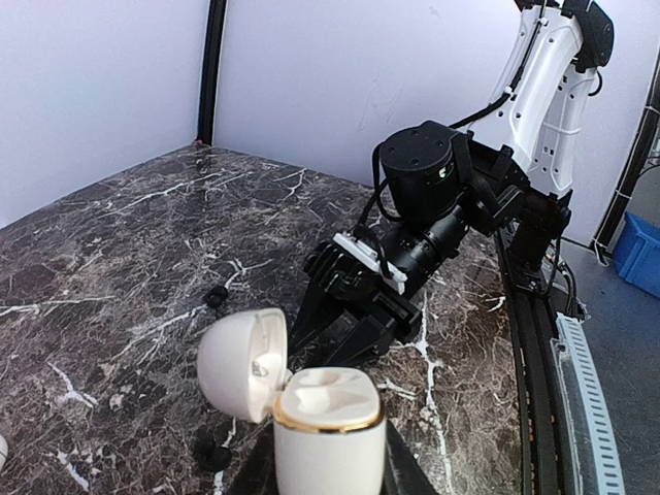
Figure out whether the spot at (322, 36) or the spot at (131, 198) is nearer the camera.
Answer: the spot at (131, 198)
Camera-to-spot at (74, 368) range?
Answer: about 24.3 centimetres
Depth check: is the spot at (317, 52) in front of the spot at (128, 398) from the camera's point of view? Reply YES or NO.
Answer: NO
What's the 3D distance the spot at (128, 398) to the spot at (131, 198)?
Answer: about 38.0 centimetres
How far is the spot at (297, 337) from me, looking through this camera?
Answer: about 28.7 centimetres
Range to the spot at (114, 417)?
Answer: about 21.9 centimetres
